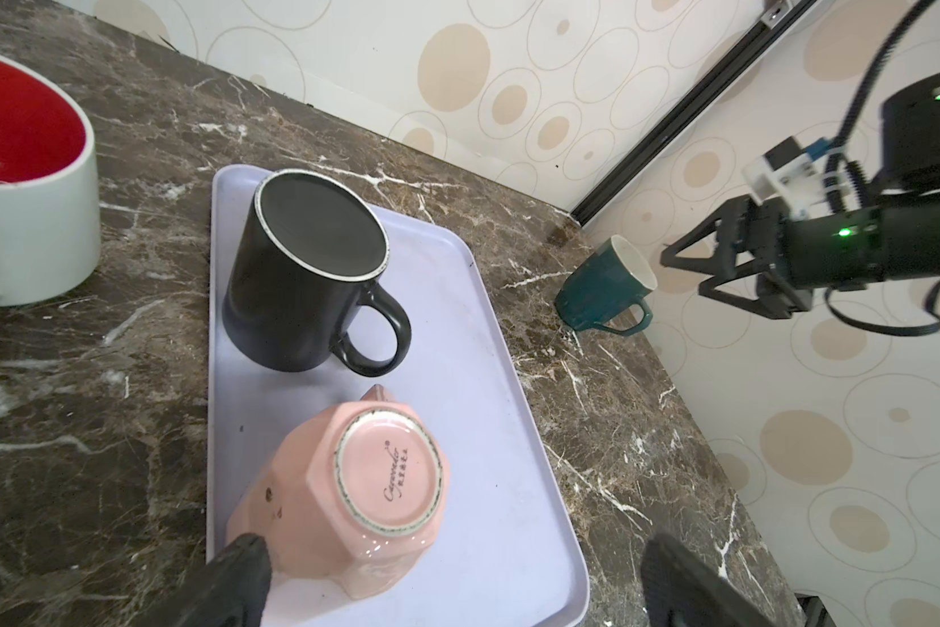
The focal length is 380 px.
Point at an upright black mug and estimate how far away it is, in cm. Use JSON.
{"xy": [296, 295], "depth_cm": 20.8}
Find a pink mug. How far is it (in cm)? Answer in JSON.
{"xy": [354, 502], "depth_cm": 13.6}
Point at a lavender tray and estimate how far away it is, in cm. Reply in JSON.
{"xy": [480, 407], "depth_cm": 35.6}
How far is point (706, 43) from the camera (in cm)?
60.9
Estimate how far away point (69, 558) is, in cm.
16.8
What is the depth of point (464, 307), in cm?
41.9
